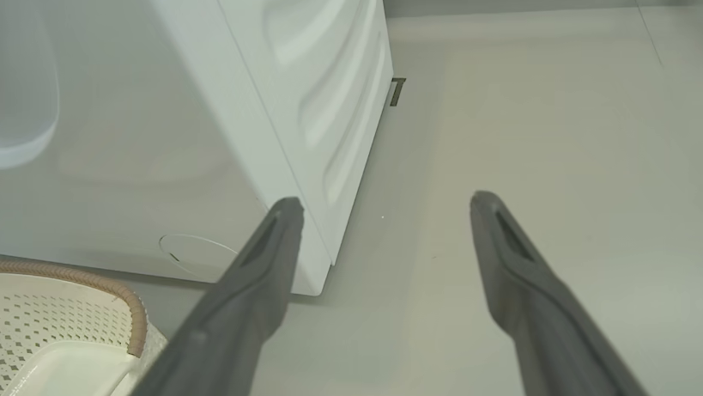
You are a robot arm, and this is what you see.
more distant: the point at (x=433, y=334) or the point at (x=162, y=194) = point at (x=433, y=334)
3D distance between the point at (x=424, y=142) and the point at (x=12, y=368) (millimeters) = 600
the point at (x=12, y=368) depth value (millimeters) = 537
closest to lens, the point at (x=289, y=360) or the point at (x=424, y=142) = point at (x=289, y=360)
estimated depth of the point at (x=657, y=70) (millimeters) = 639
